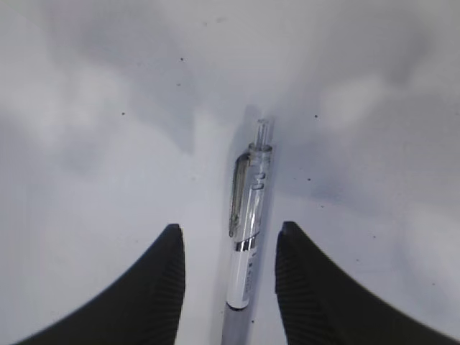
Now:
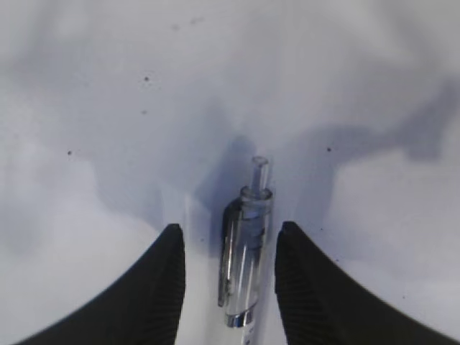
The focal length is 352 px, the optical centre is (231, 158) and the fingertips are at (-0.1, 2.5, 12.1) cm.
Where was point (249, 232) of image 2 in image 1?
[254, 176]
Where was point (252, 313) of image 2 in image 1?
[255, 240]
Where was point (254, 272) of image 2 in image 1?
[257, 208]
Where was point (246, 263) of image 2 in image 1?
[251, 200]
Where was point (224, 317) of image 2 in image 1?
[233, 244]
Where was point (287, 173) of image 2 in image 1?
[285, 126]
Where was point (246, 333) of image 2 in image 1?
[249, 257]
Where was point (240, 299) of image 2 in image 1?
[246, 228]
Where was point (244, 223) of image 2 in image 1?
[250, 168]
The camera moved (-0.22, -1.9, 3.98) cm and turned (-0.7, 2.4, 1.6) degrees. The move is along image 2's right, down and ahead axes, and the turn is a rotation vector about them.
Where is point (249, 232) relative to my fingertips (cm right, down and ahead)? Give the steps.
In image 1: (254, 176)
Lens distortion: small
Corrected for the turn = (254, 176) rotated by (0.7, -2.4, -1.6) degrees = (240, 171)
Shift in y = 171 - 232 = -61 px
Pixels from centre = 171 - 158 = 13 px
Depth = (focal length * move down - pixels from centre * move ahead) / shift = (352 * (-1.9) - 13 * 3.98) / (-61) = (-668.8 - 51.74) / (-61) = -720.54 / (-61) = 11.8 cm
Right of the camera = (x - centre x) * depth / focal length = (249 - 231) * 11.8 / 352 = 0.6 cm
Down from the camera = (y - centre y) * depth / focal length = (232 - 158) * 11.8 / 352 = 2.5 cm
From the fingertips = (right, down, depth) - fingertips = (0.6, 2.5, 11.8) - (-0.1, 2.5, 12.1) = (0.7, 0.0, -0.3) cm
Would the fingertips close on that exact spot? yes
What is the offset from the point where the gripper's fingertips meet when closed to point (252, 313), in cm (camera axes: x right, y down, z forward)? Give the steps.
In image 1: (255, 240)
Lens distortion: small
Corrected for the turn = (255, 240) rotated by (0.7, -2.4, -1.6) degrees = (242, 235)
Shift in y = 235 - 313 = -78 px
Pixels from centre = 235 - 158 = 77 px
Depth = (focal length * move down - pixels from centre * move ahead) / shift = (352 * (-1.9) - 77 * 3.98) / (-78) = (-668.8 - 306.46) / (-78) = -975.26 / (-78) = 12.5 cm
Right of the camera = (x - centre x) * depth / focal length = (252 - 231) * 12.5 / 352 = 0.7 cm
Down from the camera = (y - centre y) * depth / focal length = (313 - 158) * 12.5 / 352 = 5.5 cm
From the fingertips = (right, down, depth) - fingertips = (0.7, 5.5, 12.5) - (-0.1, 2.5, 12.1) = (0.8, 3.0, 0.4) cm
Would the fingertips close on that exact spot? no
